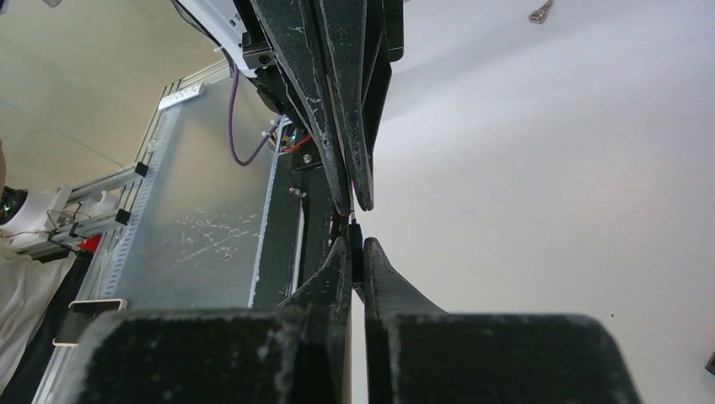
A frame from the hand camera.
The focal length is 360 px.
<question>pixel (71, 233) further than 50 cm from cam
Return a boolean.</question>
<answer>True</answer>
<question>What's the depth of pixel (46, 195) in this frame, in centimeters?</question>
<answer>About 88.5 cm.</answer>
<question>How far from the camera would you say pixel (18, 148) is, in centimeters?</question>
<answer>About 136.4 cm.</answer>
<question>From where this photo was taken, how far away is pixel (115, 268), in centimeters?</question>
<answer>About 70.1 cm.</answer>
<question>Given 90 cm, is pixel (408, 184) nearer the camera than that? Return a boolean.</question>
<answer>True</answer>
